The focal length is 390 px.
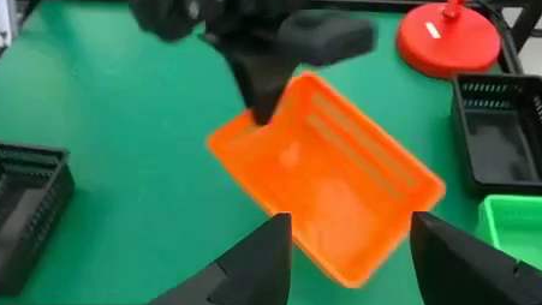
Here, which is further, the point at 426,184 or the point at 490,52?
the point at 490,52

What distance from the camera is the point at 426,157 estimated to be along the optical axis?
0.453 metres

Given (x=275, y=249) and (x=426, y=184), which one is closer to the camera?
(x=275, y=249)

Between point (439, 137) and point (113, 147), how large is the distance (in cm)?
40.1

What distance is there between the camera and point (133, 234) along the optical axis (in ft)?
1.396

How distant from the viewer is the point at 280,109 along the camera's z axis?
35.1 centimetres

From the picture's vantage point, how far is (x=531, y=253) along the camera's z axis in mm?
365

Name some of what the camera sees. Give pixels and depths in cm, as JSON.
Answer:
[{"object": "basket", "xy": [329, 183], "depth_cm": 35.5}]

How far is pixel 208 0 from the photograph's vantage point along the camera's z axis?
23.5 centimetres

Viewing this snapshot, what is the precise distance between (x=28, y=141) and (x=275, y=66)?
38.0cm

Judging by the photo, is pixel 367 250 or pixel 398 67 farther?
pixel 398 67

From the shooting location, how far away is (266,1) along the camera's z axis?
0.820 feet

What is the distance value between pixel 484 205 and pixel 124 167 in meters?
0.394

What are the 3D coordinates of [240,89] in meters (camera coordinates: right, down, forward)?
(-0.022, -0.048, 0.304)

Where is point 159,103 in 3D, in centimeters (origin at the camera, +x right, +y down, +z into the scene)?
(-14.5, -6.4, 53.5)

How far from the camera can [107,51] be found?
0.604 m

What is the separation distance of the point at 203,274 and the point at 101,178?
44.1 cm

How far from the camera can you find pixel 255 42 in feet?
0.902
